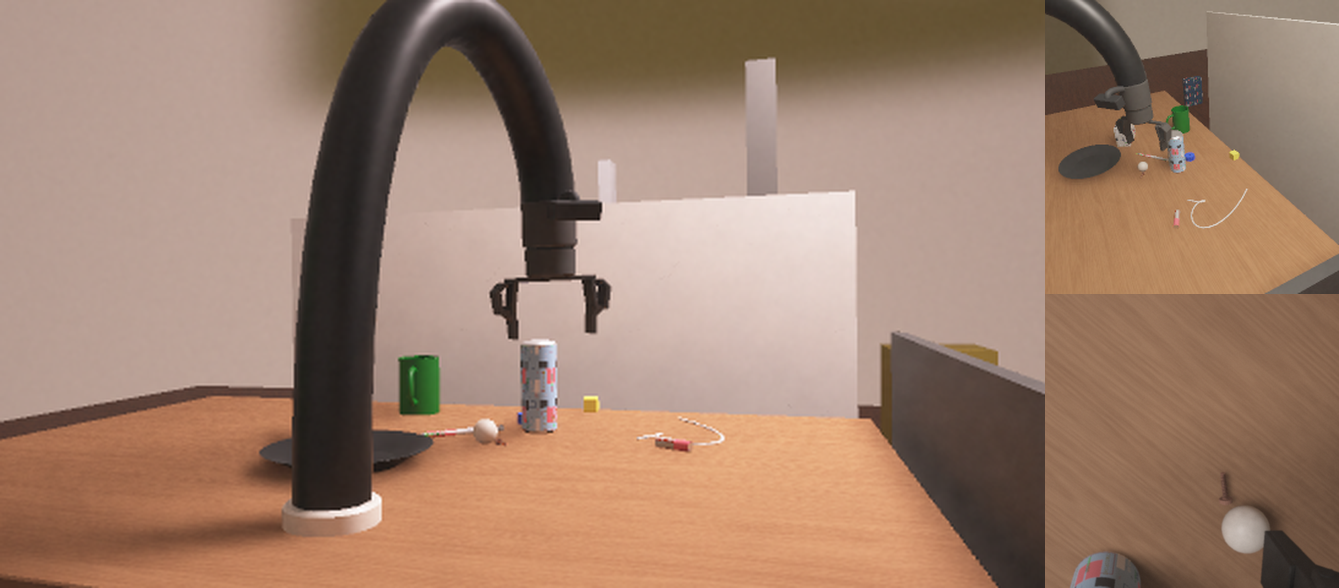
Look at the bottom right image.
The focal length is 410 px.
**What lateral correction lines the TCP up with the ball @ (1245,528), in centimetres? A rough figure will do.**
8 centimetres right

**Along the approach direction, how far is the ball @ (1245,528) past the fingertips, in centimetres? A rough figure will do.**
12 centimetres

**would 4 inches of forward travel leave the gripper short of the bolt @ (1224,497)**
yes

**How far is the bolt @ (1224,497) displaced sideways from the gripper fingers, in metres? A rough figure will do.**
0.07 metres right

